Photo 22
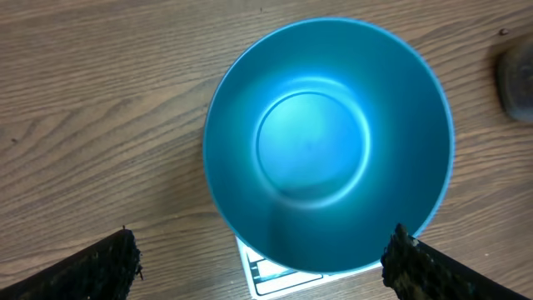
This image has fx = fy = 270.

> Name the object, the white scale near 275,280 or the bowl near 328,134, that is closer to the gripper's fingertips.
bowl
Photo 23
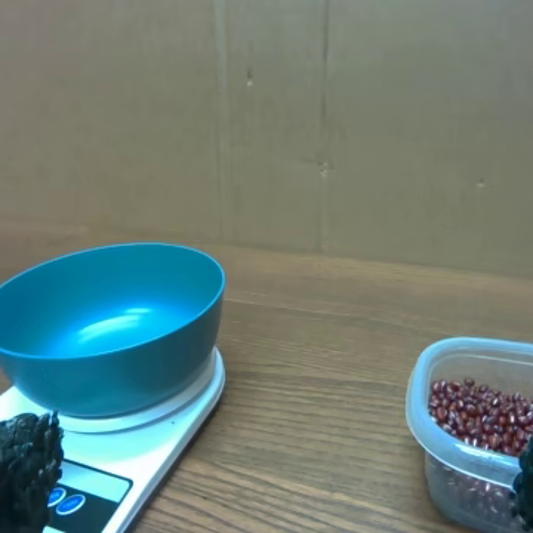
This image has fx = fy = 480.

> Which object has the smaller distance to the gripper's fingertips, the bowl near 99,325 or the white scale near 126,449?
white scale
